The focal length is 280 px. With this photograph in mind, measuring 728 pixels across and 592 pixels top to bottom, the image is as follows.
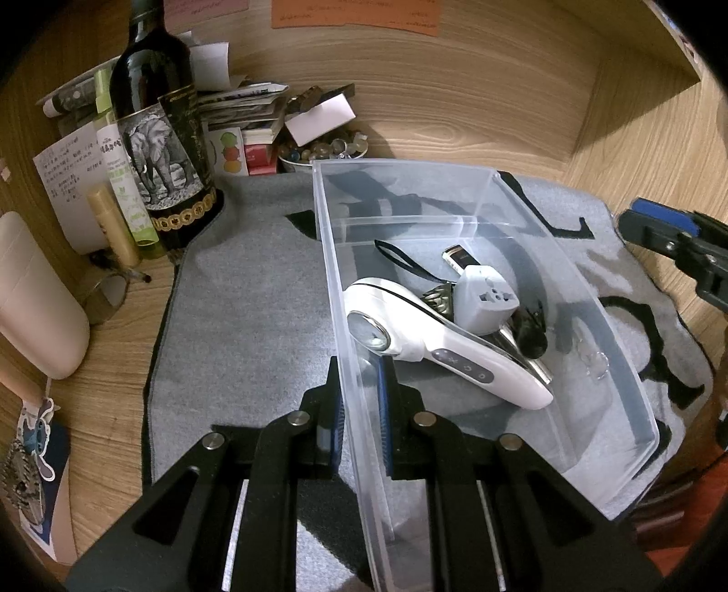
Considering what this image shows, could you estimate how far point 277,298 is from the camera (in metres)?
0.204

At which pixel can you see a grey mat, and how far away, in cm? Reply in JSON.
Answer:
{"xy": [250, 296], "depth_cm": 20.4}

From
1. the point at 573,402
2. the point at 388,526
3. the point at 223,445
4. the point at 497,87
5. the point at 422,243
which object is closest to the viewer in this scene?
the point at 223,445

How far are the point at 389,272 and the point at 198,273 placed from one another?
16.1 cm

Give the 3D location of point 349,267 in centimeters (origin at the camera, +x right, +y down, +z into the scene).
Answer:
(-1.3, -2.2, 22.8)

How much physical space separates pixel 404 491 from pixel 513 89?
501 mm

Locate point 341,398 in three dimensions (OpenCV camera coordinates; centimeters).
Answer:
(-0.8, 3.5, 8.9)

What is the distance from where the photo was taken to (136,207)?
19.3 cm

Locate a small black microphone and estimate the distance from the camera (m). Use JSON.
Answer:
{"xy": [530, 334], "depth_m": 0.160}

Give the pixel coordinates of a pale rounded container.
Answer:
[31, 296]

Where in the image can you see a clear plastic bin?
(408,165)

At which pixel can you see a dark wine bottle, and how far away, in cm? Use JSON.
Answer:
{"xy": [159, 136], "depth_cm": 13.3}

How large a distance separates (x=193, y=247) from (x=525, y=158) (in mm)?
514

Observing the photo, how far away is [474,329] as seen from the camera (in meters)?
0.165

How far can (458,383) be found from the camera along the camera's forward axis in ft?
0.559

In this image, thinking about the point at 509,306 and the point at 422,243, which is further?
the point at 422,243

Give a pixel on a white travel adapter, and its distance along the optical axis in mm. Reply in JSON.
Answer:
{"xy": [485, 297], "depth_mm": 159}

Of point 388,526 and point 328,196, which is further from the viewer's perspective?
point 328,196

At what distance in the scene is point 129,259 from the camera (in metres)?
0.222

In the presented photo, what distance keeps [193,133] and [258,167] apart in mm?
100

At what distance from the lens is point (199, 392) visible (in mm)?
152

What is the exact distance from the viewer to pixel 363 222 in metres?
0.241

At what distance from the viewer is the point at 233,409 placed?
0.489 ft
